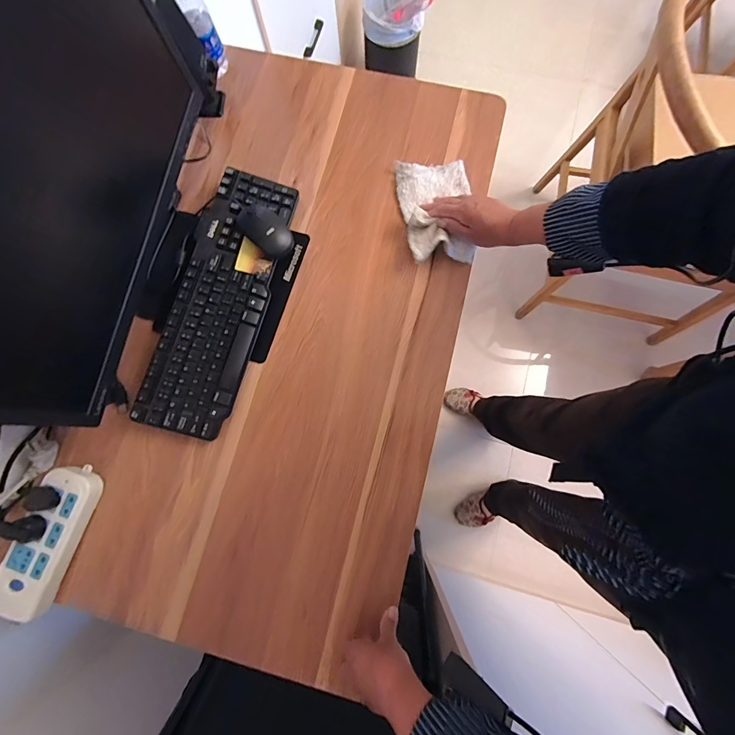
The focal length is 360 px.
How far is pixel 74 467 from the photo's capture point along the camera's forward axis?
1.735 feet

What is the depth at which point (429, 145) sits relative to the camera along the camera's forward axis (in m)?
0.631

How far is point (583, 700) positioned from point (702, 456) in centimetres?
58.8

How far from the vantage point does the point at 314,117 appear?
658mm

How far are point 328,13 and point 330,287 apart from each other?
3.931ft

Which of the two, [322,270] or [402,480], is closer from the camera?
[402,480]

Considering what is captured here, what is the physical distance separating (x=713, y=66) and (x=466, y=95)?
1.873 meters

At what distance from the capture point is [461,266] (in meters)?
0.579

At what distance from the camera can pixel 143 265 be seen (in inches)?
23.31

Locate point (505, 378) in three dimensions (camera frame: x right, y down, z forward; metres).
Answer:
(0.526, 0.044, 1.355)

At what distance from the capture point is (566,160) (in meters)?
1.217

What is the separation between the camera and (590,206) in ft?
1.314

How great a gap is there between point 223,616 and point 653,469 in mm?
527

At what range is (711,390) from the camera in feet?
0.971

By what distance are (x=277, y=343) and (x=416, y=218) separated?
0.299 meters

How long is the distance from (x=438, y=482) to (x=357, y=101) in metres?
1.077

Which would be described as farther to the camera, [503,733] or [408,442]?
[408,442]

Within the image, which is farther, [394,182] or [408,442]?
[394,182]

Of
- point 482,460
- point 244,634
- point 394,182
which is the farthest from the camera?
point 482,460

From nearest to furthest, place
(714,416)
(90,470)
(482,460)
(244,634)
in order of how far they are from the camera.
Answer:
(714,416), (244,634), (90,470), (482,460)

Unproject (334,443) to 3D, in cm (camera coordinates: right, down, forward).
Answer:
(-5.2, 12.0, 55.9)

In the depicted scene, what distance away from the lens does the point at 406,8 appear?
4.127 feet

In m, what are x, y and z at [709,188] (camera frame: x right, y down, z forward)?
(0.299, -0.157, 0.310)
